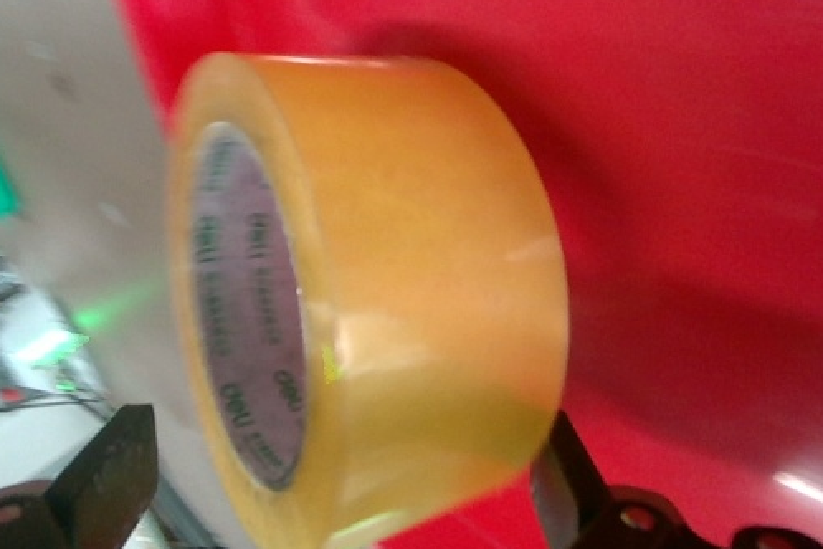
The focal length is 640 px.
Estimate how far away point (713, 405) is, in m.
0.14
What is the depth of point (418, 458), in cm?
11.2
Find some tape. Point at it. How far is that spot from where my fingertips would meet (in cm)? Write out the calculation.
Where the fingertips would meet: pixel (350, 424), depth ≈ 16.4 cm
Tape: pixel (405, 288), depth ≈ 10.6 cm
Ahead = object depth - fingertip depth = 10.6 - 16.4 = -5.8 cm
Right of the fingertips ≈ 1.3 cm
Down from the fingertips ≈ -4.4 cm
Distance = √(ahead² + right² + down²) = √((-5.8)² + 1.3² + (-4.4)²) = 7.4 cm
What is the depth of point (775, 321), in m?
0.12
